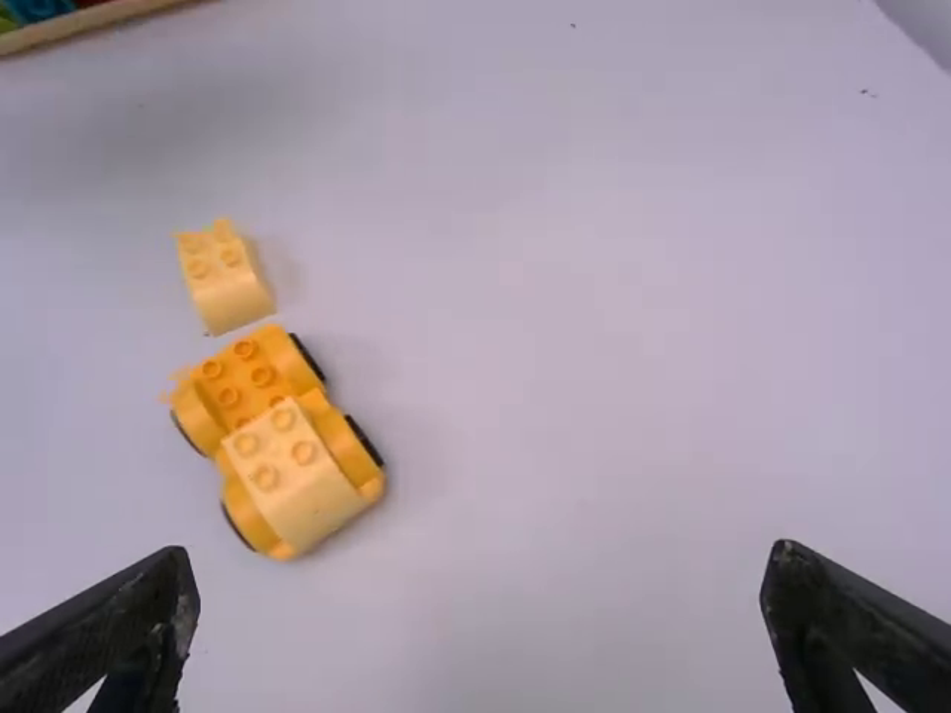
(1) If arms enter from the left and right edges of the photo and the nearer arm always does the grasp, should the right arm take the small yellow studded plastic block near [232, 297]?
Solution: no
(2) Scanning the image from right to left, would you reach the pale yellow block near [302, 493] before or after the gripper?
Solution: after
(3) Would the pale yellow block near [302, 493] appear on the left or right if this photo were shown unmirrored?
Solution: left
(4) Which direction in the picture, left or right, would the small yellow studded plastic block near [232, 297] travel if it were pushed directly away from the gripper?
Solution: left
